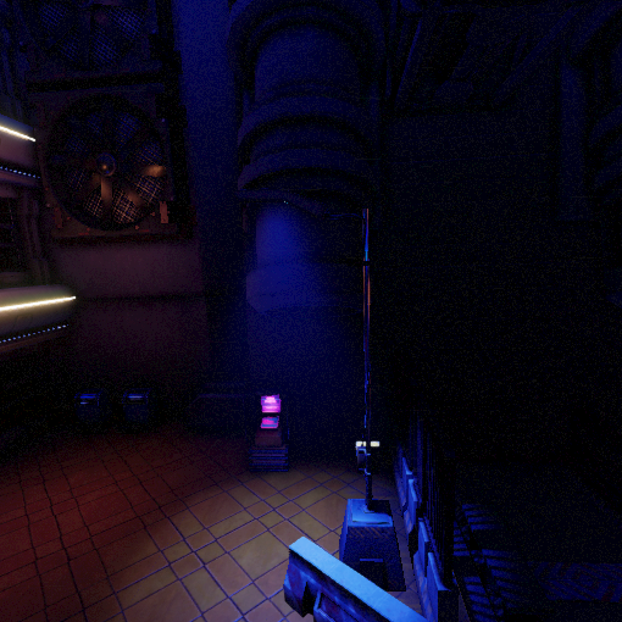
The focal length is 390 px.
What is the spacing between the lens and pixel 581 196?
8573 mm

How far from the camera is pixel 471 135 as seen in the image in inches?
373

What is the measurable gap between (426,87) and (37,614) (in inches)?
497

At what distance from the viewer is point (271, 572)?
6284 millimetres

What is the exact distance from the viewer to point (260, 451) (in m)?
9.31

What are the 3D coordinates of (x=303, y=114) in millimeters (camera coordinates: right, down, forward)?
(-139, -3434, 7148)

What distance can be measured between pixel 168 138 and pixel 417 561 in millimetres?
11789

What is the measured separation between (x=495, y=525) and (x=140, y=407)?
10459 millimetres

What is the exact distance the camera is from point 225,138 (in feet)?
42.8

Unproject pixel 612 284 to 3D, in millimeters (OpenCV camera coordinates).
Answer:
(6003, -485, 7741)

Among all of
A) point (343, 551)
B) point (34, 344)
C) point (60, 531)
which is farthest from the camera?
point (34, 344)

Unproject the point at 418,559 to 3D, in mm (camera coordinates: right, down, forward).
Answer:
(1721, 3982, 5944)

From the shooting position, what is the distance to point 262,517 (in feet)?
25.3

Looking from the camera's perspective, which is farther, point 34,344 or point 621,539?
point 34,344

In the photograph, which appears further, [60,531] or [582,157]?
[582,157]

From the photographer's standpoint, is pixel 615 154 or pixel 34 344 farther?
pixel 34 344

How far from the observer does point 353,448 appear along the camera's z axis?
10.1 meters

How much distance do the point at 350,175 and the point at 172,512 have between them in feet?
25.3

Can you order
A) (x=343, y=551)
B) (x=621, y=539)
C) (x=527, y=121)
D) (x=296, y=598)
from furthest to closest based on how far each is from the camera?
(x=527, y=121), (x=621, y=539), (x=343, y=551), (x=296, y=598)

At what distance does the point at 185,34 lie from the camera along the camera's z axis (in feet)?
39.3

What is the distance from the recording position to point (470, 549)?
673 cm

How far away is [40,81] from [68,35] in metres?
1.52

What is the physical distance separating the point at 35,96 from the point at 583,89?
14.0 m
